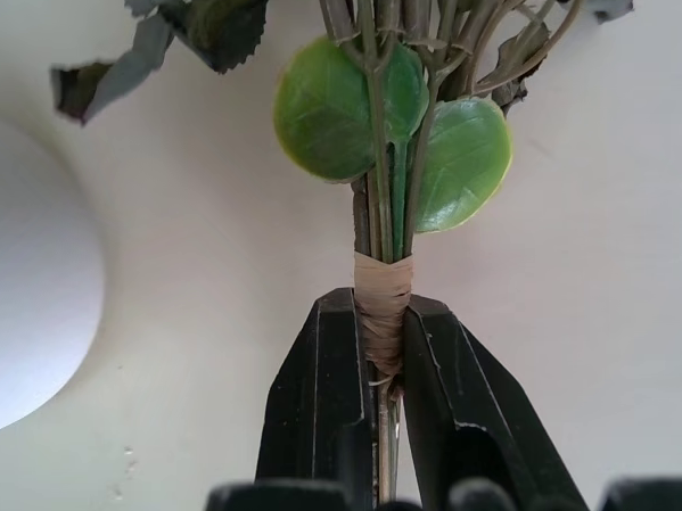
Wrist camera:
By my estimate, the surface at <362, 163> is 85 mm from the camera.
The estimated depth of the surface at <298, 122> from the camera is 84 mm.
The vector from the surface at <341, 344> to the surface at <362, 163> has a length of 34 mm.
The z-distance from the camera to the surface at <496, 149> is 92 mm.
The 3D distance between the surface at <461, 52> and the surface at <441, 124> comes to 13 mm.
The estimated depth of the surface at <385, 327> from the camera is 88 mm.
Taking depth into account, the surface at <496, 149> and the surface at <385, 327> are 43 mm apart.
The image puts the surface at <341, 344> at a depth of 74 mm.
